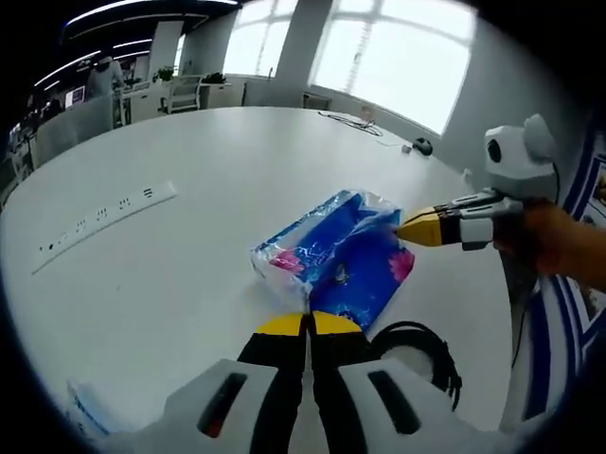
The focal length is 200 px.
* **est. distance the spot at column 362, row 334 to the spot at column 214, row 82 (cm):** 343.5
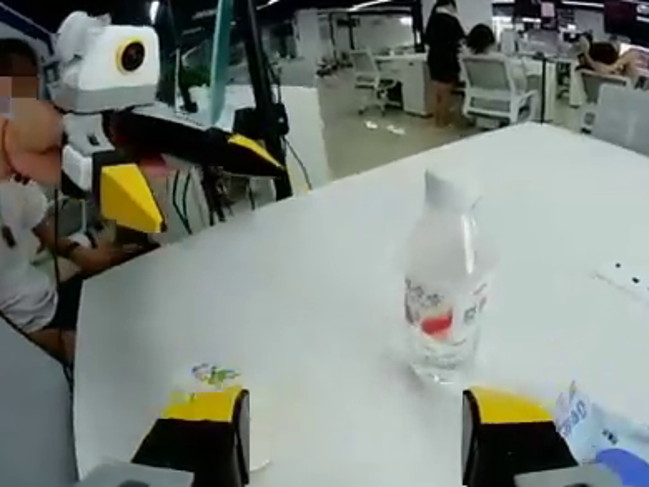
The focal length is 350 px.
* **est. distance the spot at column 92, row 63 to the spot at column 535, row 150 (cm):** 81.0
